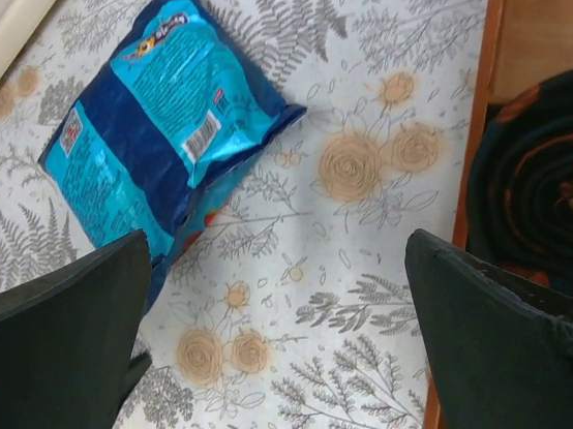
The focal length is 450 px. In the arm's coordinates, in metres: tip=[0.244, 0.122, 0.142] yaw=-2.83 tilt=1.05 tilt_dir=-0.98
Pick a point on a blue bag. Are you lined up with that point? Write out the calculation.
Blue bag: pixel (179, 113)
Where the gripper would land if lowered straight down: (378, 238)
Error right in the image ≈ -0.120 m
Error up in the image ≈ 0.084 m
Image right, in the arm's axes = (cos(yaw), sin(yaw)) = (cos(-2.83), sin(-2.83)) = (-0.952, -0.307)
Image up, in the arm's axes = (-sin(yaw), cos(yaw)) = (0.307, -0.952)
Move = error right × image right + error up × image up = -0.120 × (-0.952, -0.307) + 0.084 × (0.307, -0.952) = (0.140, -0.043) m
New position = tip + move = (0.244, 0.122) + (0.140, -0.043) = (0.384, 0.079) m
Distance to move = √(0.140² + (-0.043)²) = 0.146 m
Lined up (within 0.02 m)? 0.146 ≥ 0.02, so no
